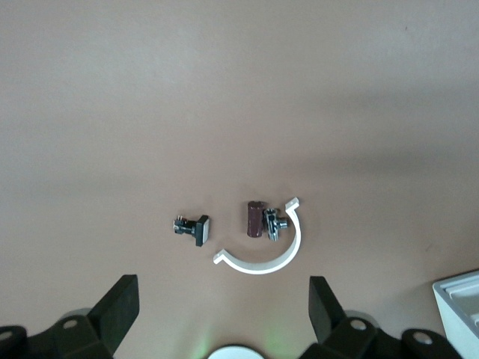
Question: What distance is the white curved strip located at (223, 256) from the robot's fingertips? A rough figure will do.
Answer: ~40 cm

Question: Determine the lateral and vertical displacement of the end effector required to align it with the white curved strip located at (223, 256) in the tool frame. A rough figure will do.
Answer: left by 3 cm, down by 11 cm

